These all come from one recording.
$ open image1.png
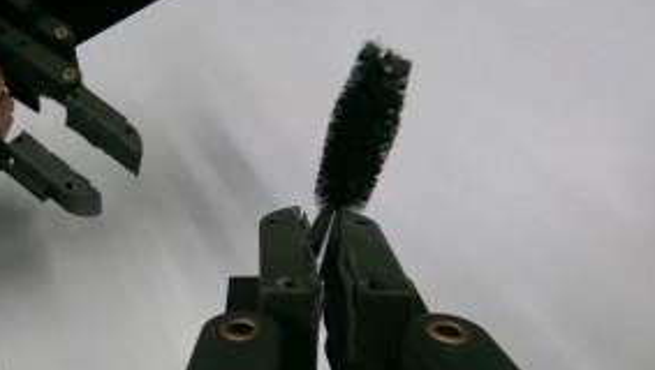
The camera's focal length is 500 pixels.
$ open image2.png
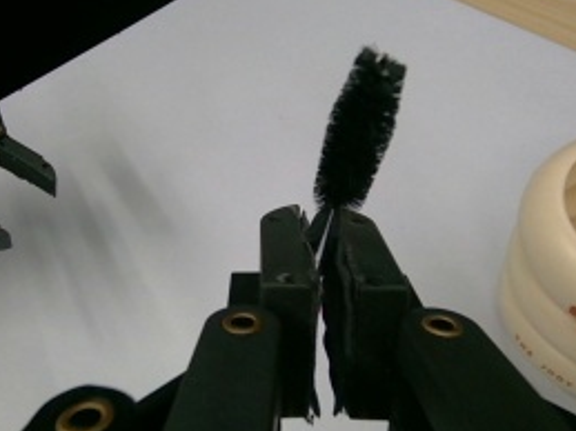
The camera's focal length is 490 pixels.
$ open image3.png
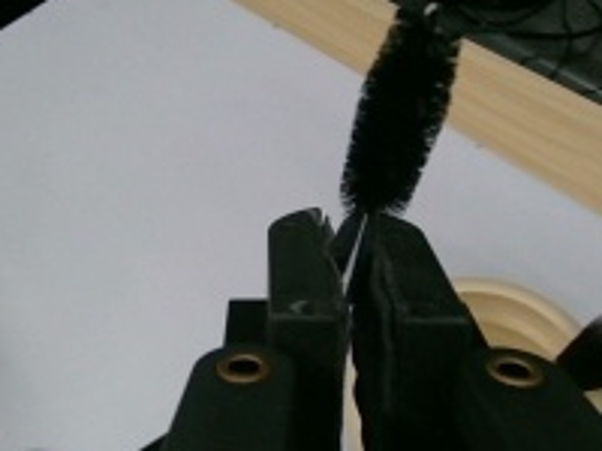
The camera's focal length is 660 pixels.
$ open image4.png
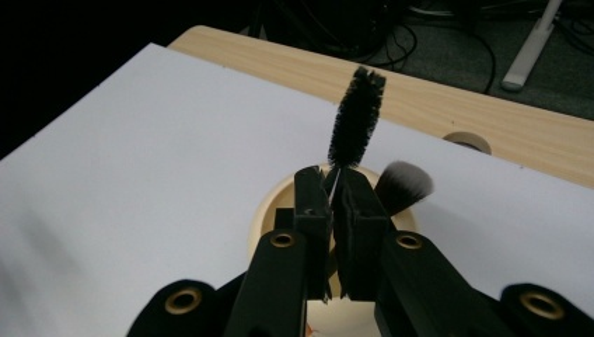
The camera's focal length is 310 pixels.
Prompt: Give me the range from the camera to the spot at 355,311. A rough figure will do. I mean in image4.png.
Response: 6 inches.

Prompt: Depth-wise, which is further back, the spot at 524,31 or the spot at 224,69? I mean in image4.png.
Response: The spot at 524,31.

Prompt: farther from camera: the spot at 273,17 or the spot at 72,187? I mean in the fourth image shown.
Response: The spot at 273,17.

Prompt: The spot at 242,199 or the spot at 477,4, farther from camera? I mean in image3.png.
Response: The spot at 477,4.

